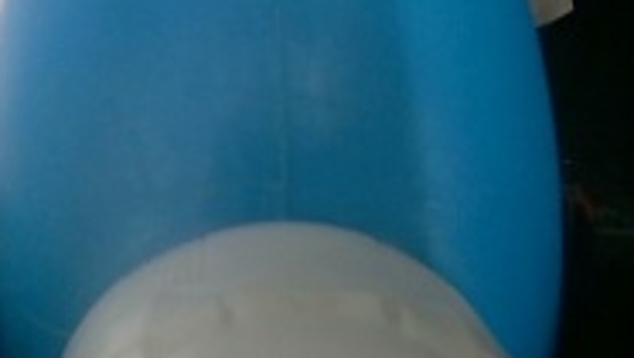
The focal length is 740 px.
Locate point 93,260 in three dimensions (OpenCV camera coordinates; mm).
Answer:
(-21, 8, 68)

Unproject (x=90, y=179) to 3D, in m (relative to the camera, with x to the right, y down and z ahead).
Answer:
(-0.021, 0.000, 0.068)

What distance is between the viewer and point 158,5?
6.8 centimetres

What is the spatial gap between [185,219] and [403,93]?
24 mm

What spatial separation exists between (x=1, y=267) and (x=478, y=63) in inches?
2.03

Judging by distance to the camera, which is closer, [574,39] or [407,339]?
[407,339]

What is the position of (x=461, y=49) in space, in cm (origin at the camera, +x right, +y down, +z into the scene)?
(1.4, -1.3, 7.5)

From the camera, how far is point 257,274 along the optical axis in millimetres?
61

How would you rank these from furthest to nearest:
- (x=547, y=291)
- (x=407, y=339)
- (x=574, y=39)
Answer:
(x=574, y=39)
(x=547, y=291)
(x=407, y=339)

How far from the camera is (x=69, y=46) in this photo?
0.068 metres

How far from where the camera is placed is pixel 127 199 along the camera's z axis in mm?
67

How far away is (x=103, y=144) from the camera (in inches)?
2.65

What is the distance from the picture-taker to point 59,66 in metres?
0.069

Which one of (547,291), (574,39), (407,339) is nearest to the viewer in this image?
(407,339)

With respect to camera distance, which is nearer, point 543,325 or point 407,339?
point 407,339

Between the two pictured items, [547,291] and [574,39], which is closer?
[547,291]

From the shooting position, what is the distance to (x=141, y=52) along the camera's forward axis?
6.8 centimetres

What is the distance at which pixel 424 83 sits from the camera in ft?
0.239

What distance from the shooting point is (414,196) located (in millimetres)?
72

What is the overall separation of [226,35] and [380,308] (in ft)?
0.090
